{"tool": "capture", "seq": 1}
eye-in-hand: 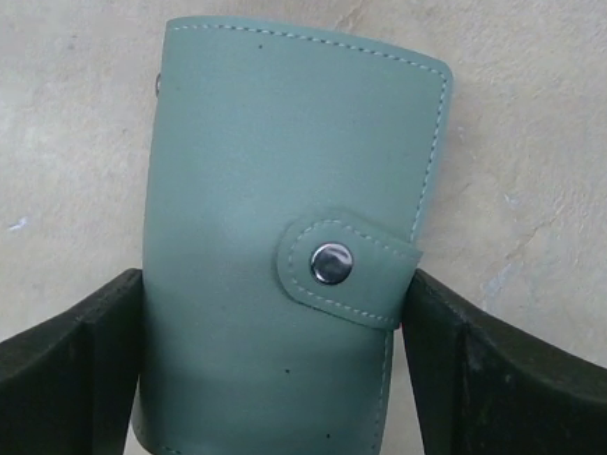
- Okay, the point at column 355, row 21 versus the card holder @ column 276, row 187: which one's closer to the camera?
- Looks like the card holder @ column 276, row 187.
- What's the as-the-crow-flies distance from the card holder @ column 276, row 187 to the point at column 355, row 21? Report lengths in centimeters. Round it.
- Looks like 7 centimetres.
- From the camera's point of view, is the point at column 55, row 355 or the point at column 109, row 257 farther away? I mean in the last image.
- The point at column 109, row 257 sits farther back.
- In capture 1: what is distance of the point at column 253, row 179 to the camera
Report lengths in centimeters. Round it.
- It's about 12 centimetres away.
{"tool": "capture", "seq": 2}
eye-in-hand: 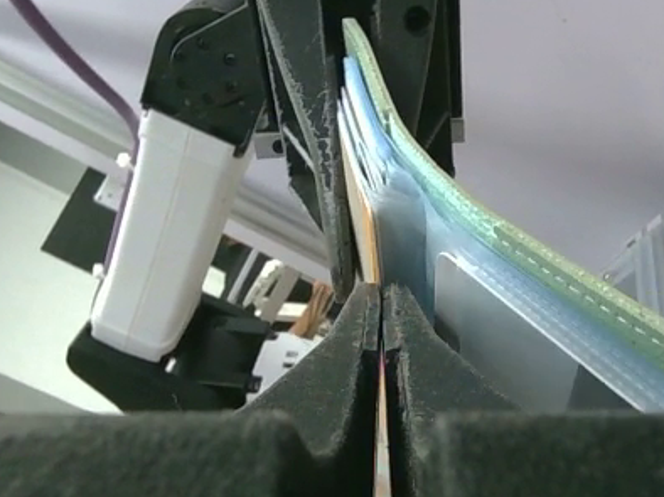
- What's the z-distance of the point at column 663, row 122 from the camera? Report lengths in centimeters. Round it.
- 59 centimetres, roughly.
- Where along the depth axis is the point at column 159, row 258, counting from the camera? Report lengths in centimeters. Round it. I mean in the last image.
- It's 40 centimetres away.
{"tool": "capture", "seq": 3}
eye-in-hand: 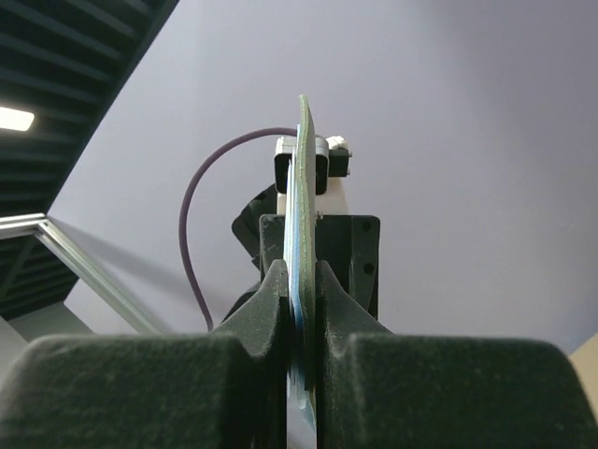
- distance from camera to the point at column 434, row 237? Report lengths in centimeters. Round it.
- Maybe 64 centimetres.
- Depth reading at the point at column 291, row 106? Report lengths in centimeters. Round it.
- 65 centimetres, roughly.
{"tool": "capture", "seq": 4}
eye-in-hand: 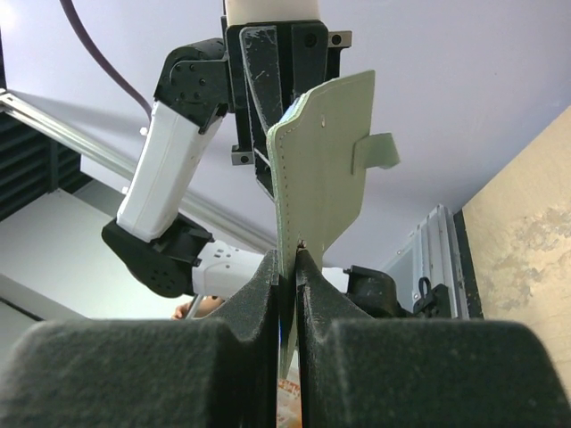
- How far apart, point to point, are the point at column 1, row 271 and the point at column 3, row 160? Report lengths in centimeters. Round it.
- About 85 centimetres, straight-line.
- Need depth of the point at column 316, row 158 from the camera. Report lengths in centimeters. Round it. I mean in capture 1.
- 12 centimetres from the camera.
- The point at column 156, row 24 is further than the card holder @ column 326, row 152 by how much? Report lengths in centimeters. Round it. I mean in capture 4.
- It's 45 centimetres deeper.
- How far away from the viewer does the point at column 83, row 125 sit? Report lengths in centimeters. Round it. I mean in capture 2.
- Close to 76 centimetres.
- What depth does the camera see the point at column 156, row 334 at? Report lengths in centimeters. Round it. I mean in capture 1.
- Somewhere near 13 centimetres.
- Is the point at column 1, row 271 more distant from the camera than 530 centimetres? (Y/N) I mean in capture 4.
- N.
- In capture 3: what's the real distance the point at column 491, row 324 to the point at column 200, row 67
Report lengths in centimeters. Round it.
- Somewhere around 69 centimetres.
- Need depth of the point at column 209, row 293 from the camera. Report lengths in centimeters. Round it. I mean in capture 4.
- 45 centimetres or so.
